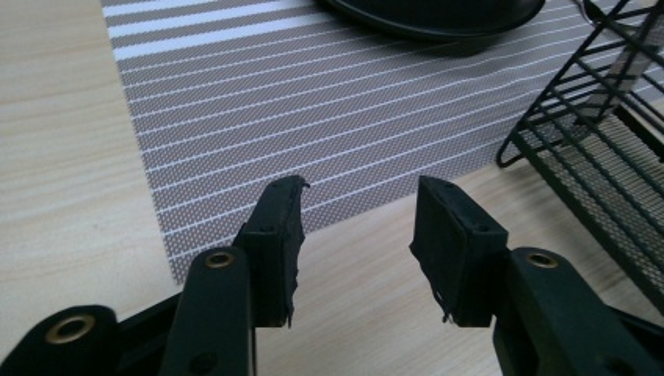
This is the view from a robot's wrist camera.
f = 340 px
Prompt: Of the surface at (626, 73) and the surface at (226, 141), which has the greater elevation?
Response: The surface at (626, 73) is higher.

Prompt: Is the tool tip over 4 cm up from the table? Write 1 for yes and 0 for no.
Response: 1

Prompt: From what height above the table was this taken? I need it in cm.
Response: It's 16.0 cm up.

